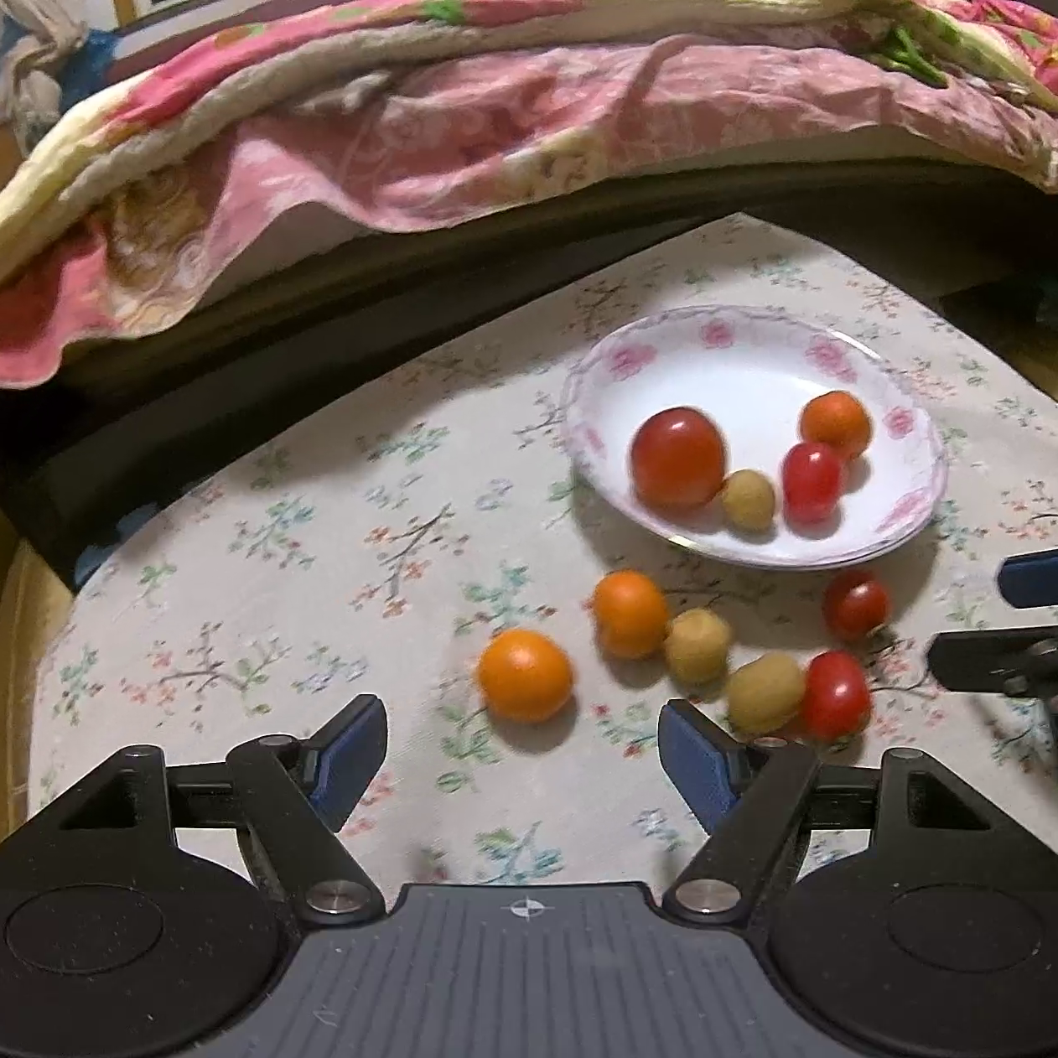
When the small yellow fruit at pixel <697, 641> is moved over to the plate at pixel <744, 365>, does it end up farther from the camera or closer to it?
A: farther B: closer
A: farther
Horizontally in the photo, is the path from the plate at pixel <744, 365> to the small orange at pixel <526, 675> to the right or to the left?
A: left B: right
A: left
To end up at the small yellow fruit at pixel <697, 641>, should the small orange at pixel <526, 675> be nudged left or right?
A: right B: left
A: right
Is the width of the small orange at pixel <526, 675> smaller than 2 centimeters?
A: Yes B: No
B: No
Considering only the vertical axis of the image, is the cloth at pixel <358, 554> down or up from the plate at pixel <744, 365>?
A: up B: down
B: down
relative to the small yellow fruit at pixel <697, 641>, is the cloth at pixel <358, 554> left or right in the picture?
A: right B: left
B: left
